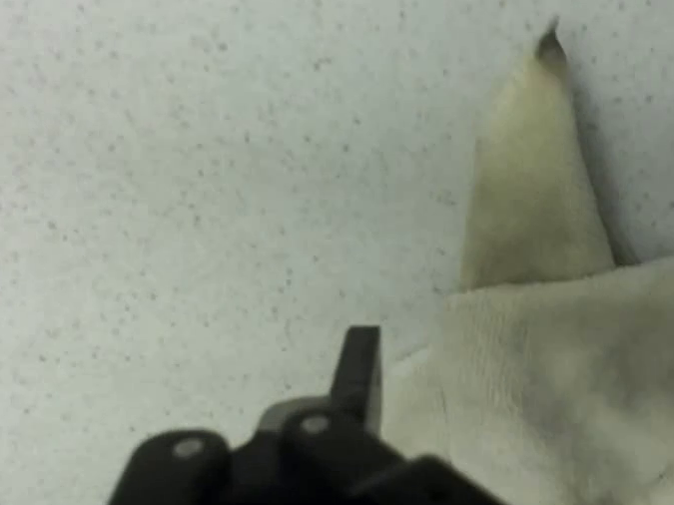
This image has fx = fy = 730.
Q1. How far does the cloth located at x=568, y=364 lie from the point of view of this shot?
A1. The distance from the camera to the cloth located at x=568, y=364 is 27.1 cm.

Q2. Please compare the spot at x=169, y=116 and the spot at x=656, y=64 and say which is nearer to the camera.
A2. The spot at x=169, y=116 and the spot at x=656, y=64 differ in depth, and the closer of them is the spot at x=656, y=64.

Q3. Check which of the spot at x=128, y=23 and the spot at x=391, y=426 is farther from the camera.
A3. In terms of distance to the camera, between the spot at x=128, y=23 and the spot at x=391, y=426 the larger belongs to the spot at x=391, y=426.

Q4. From where this photo was taken, how far away is the spot at x=399, y=493?
A4. The distance between the lens and the spot at x=399, y=493 is 9.2 cm.

Q5. Along the viewing direction, how far away is the spot at x=108, y=164?
A5. The scene depth at the spot at x=108, y=164 is 27.5 cm.

Q6. Along the viewing direction, how far away is the spot at x=626, y=345?
A6. The distance between the camera and the spot at x=626, y=345 comes out to 26.5 cm.

